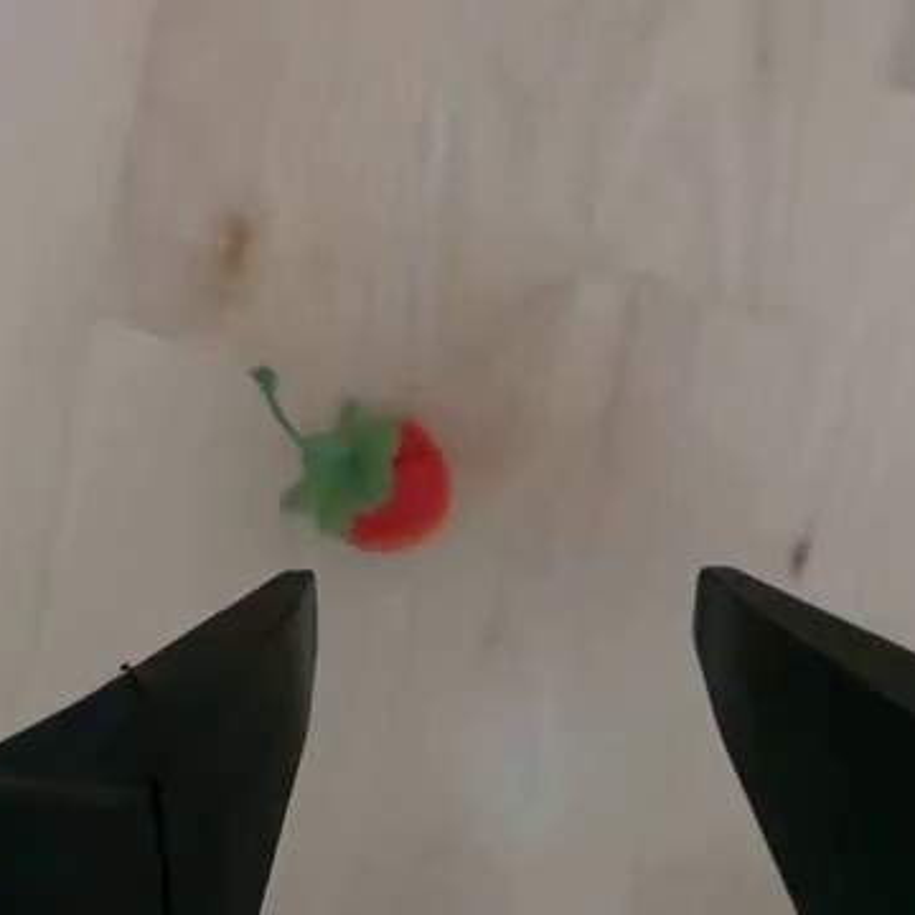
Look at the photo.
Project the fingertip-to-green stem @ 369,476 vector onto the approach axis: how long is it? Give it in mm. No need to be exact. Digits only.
60
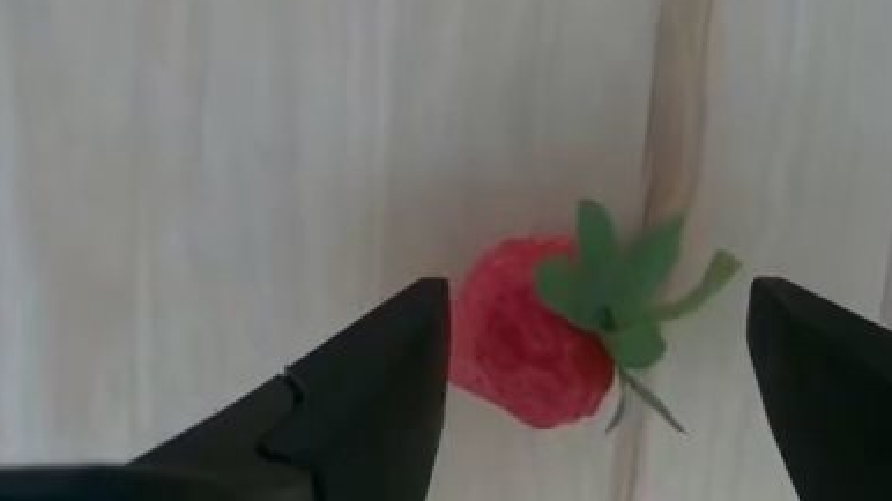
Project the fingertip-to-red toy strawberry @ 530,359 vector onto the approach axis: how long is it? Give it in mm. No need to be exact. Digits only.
13
